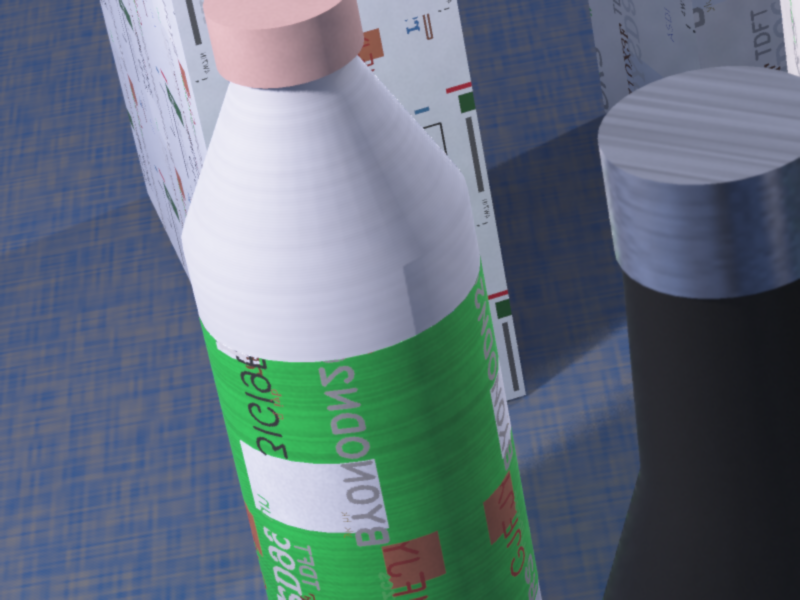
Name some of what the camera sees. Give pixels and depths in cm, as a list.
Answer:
- bottle (349, 325): 57.7 cm

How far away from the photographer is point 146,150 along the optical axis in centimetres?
82.0

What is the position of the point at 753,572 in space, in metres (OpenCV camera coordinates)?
(0.047, 0.037, 0.388)

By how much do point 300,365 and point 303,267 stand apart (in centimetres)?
2.2

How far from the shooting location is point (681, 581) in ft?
1.29

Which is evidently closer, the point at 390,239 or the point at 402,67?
the point at 390,239

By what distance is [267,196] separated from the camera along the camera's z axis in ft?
1.88

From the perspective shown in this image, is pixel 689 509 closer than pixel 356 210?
Yes

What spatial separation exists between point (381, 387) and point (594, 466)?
0.13m

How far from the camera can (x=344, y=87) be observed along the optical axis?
57.2 centimetres

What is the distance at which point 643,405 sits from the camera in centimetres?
38.8

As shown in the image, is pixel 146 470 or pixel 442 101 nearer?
pixel 442 101

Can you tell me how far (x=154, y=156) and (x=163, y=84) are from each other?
80mm

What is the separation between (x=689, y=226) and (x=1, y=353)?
1.499ft

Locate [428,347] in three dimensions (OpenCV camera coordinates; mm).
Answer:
(6, 10, 587)

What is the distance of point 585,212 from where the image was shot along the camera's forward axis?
0.81 meters

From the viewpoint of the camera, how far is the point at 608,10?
0.82 metres

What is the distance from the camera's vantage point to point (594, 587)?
2.188 feet
